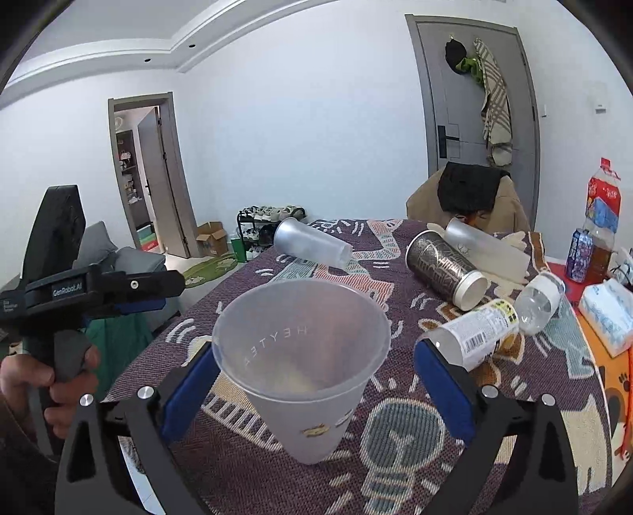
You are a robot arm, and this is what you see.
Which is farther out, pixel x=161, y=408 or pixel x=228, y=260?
Pixel x=228, y=260.
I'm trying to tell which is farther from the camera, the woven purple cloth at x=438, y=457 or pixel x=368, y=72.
Pixel x=368, y=72.
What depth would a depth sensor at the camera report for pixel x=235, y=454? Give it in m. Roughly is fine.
0.18 meters.
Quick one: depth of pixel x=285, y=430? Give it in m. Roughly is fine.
0.11 meters.
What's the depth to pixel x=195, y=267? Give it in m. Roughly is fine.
2.54 meters.
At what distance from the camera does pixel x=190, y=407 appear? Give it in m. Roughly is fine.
0.07 meters.
